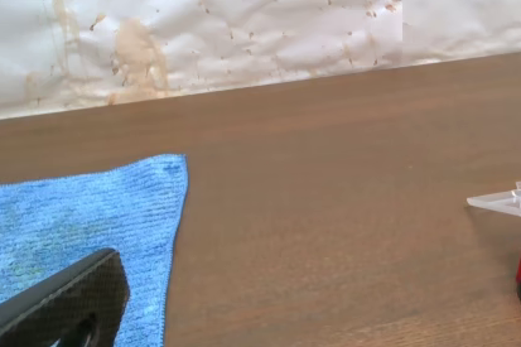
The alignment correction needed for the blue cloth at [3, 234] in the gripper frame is 11.3 inches left and 6.8 inches down.
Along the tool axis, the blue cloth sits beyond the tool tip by 7.4 inches.
